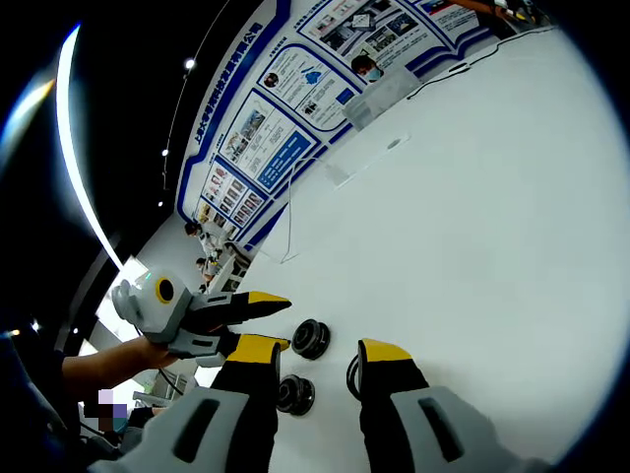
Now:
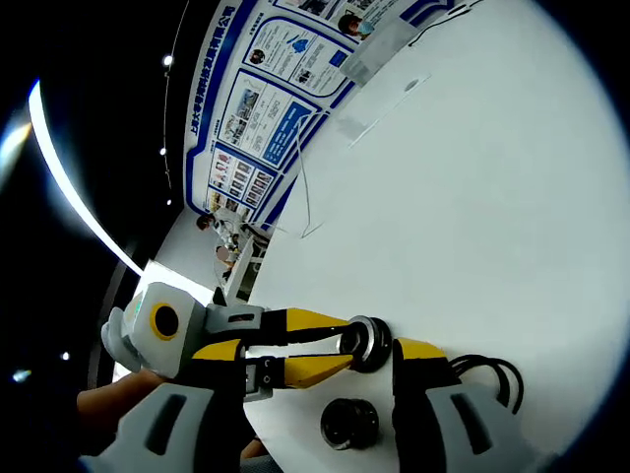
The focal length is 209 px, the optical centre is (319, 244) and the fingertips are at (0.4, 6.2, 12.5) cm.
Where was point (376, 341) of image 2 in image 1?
[317, 337]
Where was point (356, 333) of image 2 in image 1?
[306, 330]
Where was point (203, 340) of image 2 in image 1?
[187, 314]
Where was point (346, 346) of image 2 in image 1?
[298, 338]
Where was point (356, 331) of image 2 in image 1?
[306, 328]
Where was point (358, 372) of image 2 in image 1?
[304, 358]
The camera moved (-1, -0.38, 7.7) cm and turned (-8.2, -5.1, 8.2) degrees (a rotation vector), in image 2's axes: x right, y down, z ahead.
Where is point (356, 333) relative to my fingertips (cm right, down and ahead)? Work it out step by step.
Match in image 1: (306, 330)
Lens distortion: small
Without the rotation = (306, 330) rotated by (8.2, 5.1, -8.2) degrees = (335, 297)
Parallax in y = 297 - 333 = -36 px
Pixels from centre = 297 - 244 = 53 px
Depth = (focal length * move down - pixels from centre * move ahead) / parallax = (209 * (-0.38) - 53 * 7.7) / (-36) = (-79.42 - 408.1) / (-36) = -487.52 / (-36) = 13.5 cm
Right of the camera ≈ 2.6 cm
Down from the camera ≈ 6.3 cm
Offset = (right, down, depth) - fingertips = (2.6, 6.3, 13.5) - (0.4, 6.2, 12.5) = (2.2, 0.1, 1.0) cm
Between the fingers? maybe
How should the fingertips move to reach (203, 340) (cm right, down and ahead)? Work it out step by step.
Match in image 1: (187, 314)
Lens distortion: too large to triangulate
Estimated depth ≈ 15.4 cm
Right of the camera ≈ -10.5 cm
Down from the camera ≈ 8.8 cm
Offset = (right, down, depth) - fingertips = (-10.5, 8.8, 15.4) - (0.4, 6.2, 12.5) = (-10.9, 2.6, 2.9) cm
Between the fingers? no
